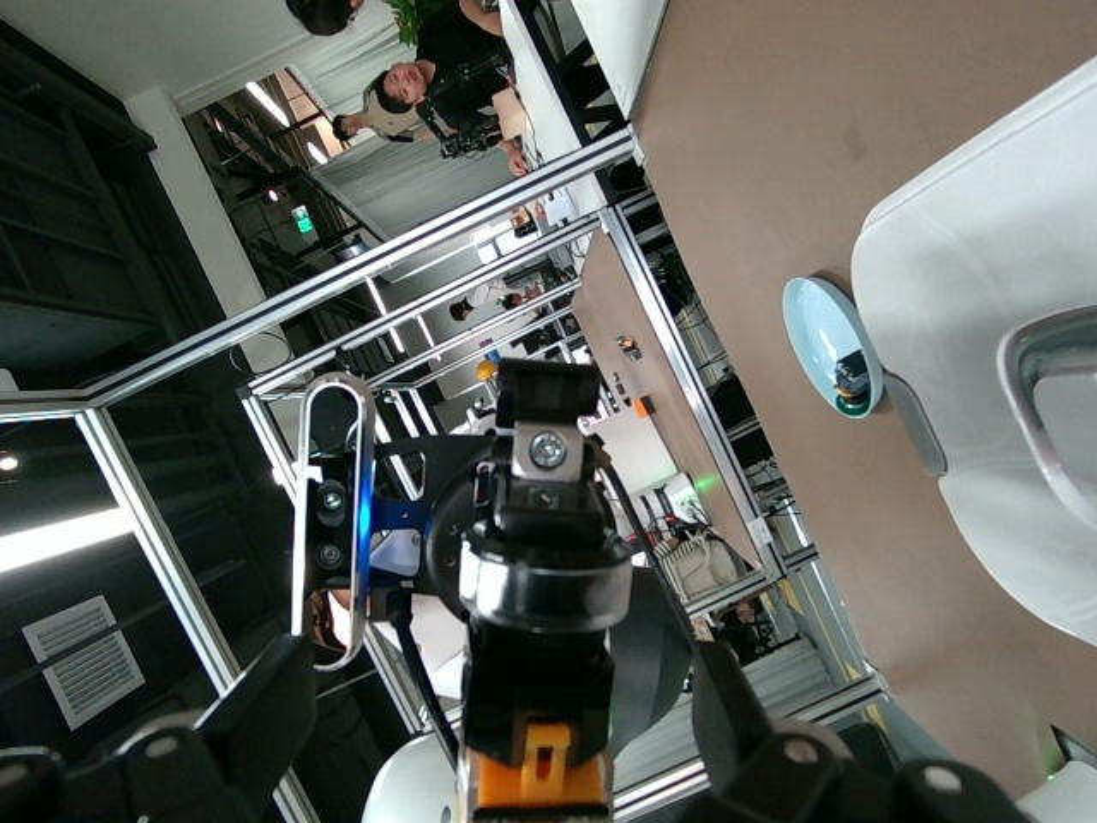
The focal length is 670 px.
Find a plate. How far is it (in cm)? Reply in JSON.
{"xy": [825, 326], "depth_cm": 78.7}
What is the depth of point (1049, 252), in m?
0.229
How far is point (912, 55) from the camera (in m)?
0.475
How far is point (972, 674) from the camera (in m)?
0.858
